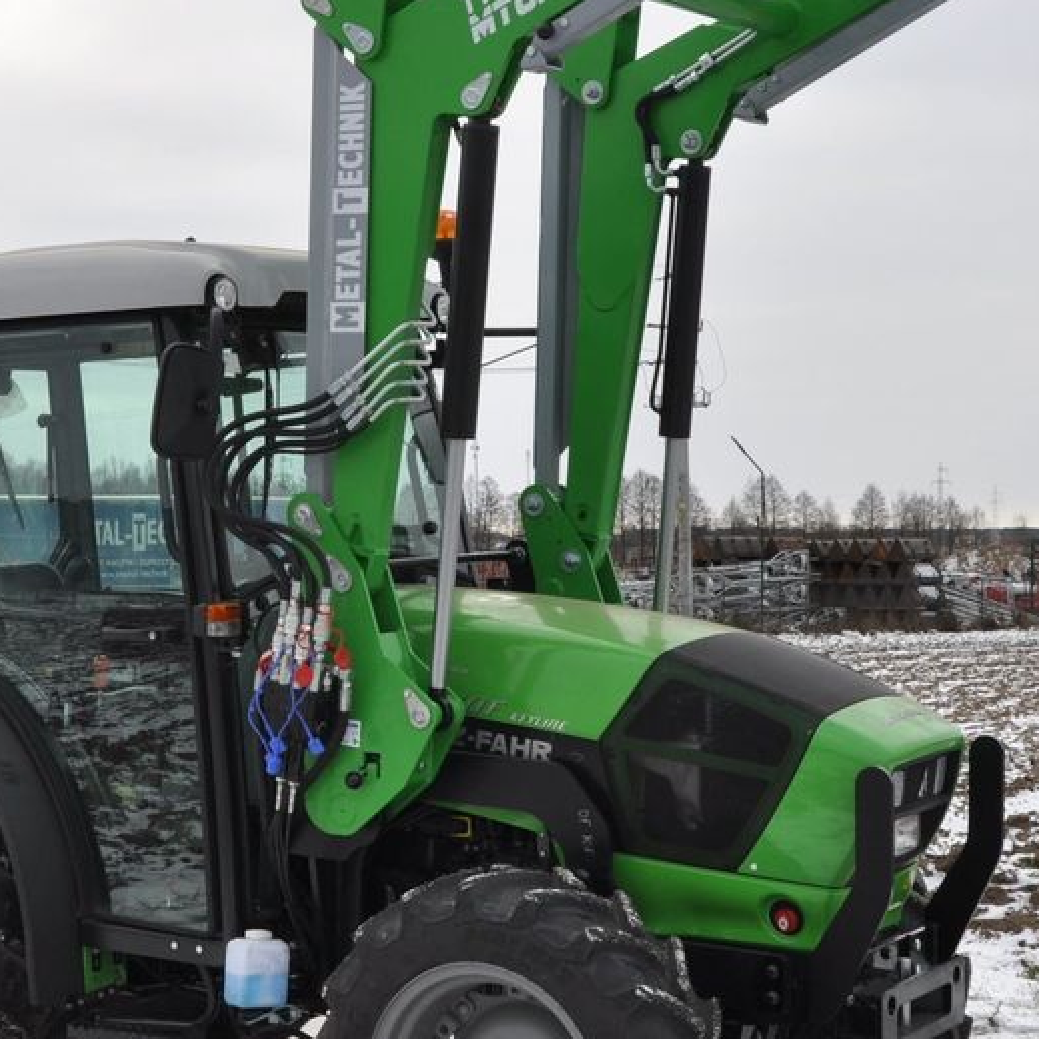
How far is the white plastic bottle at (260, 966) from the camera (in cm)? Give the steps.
Endpoints: (256, 929), (256, 1013)
Physical size ≈ 20.7 cm
Size in pixels = 1013 − 929 = 84 px
Focal length ≈ 2030 px
Distance from the camera = focal length × physical size / size in pixels = 2030 × 20.7 / 84 = 500.2 cm
